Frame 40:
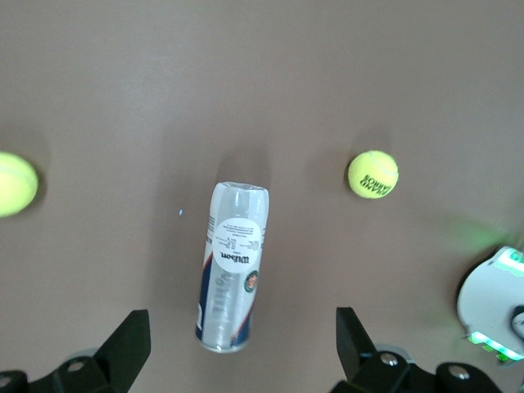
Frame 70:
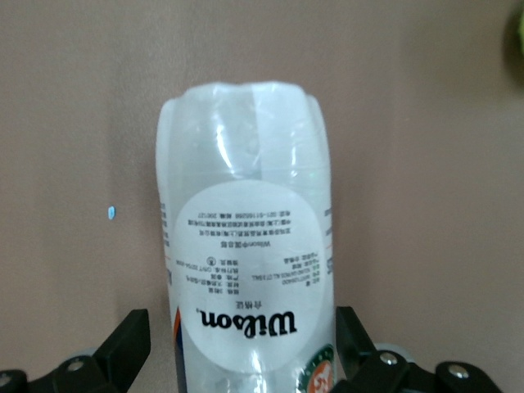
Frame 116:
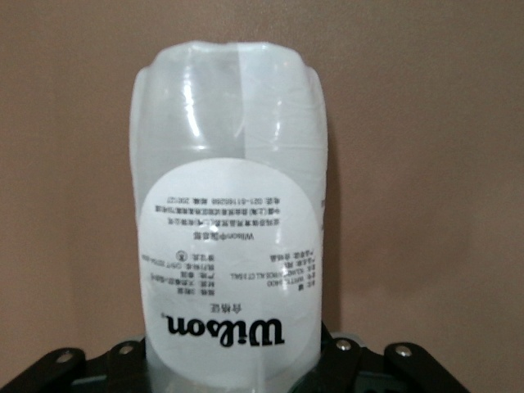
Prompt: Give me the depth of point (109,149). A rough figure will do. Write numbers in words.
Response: eighteen centimetres

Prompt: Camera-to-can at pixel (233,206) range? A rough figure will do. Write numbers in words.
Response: ten centimetres

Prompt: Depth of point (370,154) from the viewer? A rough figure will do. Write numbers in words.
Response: fifteen centimetres

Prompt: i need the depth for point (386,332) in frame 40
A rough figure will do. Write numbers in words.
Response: fifty-six centimetres

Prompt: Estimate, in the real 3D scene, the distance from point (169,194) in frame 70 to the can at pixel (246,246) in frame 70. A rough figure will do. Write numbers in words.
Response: four centimetres

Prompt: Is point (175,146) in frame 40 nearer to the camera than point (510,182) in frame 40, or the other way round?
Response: point (175,146) in frame 40

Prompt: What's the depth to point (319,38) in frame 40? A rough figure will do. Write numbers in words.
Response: forty-three centimetres

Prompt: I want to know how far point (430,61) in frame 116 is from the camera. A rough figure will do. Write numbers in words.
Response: fourteen centimetres

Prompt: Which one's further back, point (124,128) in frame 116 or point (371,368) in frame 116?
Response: point (124,128) in frame 116

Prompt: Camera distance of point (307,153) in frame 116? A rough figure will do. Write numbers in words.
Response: ten centimetres

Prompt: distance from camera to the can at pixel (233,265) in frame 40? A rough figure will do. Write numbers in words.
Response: thirty-nine centimetres

